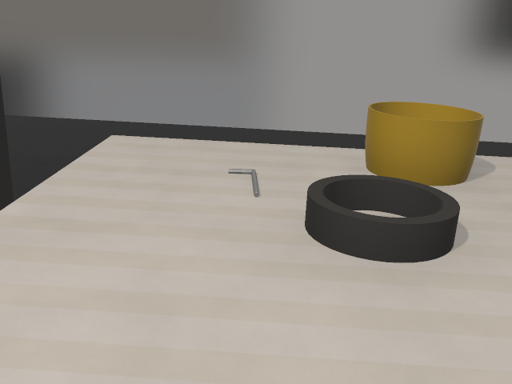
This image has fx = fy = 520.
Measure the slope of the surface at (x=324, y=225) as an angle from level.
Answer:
90°
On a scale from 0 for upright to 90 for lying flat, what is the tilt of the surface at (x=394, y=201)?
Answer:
0°
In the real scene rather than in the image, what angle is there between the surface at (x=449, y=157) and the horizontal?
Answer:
86°
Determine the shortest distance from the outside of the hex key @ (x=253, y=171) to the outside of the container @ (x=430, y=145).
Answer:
10.6 centimeters
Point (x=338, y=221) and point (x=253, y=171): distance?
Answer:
15.6 centimeters
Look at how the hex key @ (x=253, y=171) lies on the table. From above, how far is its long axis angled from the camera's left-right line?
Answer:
87°
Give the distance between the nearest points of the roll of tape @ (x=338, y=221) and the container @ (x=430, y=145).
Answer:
7.0 centimeters
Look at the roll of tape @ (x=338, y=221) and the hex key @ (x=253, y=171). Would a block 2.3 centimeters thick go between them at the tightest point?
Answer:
Yes
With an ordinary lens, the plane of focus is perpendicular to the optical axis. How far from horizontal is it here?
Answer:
72°
